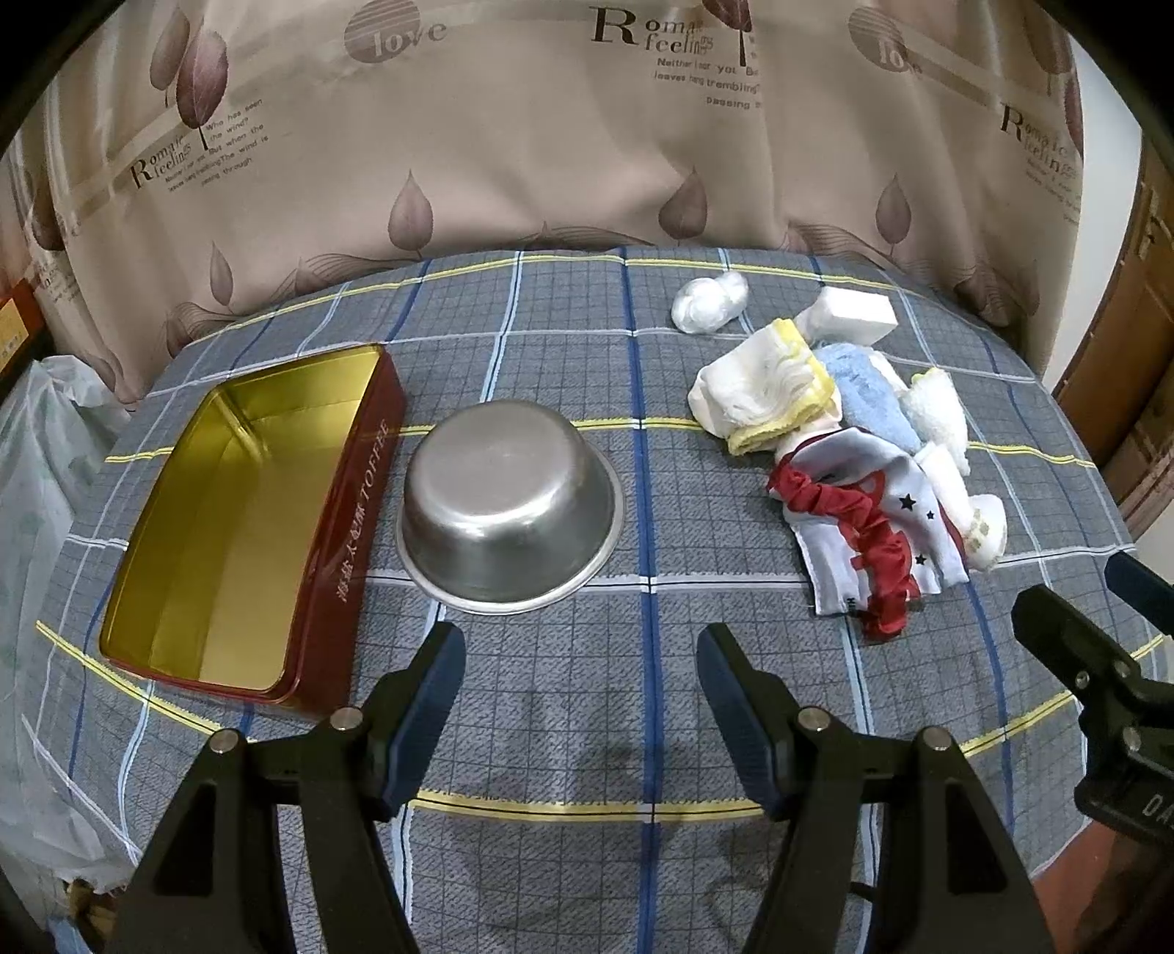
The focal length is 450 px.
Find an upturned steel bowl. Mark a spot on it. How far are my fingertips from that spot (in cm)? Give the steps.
Where the fingertips would meet: pixel (578, 622), depth: about 13.1 cm
Upturned steel bowl: pixel (511, 507), depth: about 19.9 cm
Forward = object depth - fingertip depth = 19.9 - 13.1 = 6.8 cm
Right of the fingertips: about -3.0 cm
Down from the fingertips: about -3.4 cm
Distance = sqrt(forward^2 + right^2 + down^2) = sqrt(6.8^2 + (-3.0)^2 + (-3.4)^2) = 8.2 cm
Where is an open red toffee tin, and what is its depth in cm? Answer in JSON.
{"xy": [243, 514], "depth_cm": 25.5}
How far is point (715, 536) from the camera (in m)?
0.23
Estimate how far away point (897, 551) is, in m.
0.18
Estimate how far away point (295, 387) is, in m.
0.29
